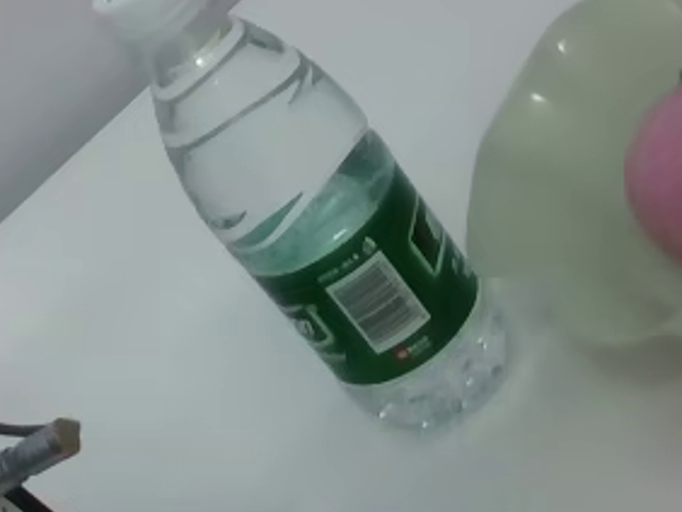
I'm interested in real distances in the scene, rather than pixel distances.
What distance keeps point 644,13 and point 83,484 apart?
28.3 cm

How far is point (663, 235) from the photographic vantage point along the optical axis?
1.454 ft

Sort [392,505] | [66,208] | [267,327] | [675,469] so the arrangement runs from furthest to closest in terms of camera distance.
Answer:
[66,208], [267,327], [392,505], [675,469]

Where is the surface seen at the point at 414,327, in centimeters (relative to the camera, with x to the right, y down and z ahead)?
(2.3, 2.3, 46.2)

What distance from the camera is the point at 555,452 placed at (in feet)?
1.467

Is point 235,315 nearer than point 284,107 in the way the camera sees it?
No

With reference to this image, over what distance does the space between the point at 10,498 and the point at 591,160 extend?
0.753 ft

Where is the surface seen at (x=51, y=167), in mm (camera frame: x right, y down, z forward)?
(-177, -54, 898)

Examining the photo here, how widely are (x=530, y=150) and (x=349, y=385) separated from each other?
99 millimetres

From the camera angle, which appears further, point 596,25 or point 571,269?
point 596,25

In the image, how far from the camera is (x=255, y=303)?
615 millimetres

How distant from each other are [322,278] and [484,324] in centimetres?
6.4

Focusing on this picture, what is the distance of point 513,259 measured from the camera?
449mm

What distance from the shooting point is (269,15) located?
84.4 centimetres

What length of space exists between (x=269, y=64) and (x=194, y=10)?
29mm

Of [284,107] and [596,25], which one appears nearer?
[284,107]

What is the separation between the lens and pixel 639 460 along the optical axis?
0.425m

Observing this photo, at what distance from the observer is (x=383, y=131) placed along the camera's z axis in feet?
2.172

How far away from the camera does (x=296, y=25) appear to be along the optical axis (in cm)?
81.1

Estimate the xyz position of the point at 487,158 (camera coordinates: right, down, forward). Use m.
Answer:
(0.049, -0.032, 0.486)

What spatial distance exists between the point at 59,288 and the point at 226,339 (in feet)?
0.532

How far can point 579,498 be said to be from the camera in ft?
1.399

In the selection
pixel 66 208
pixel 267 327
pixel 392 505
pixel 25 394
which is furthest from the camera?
pixel 66 208
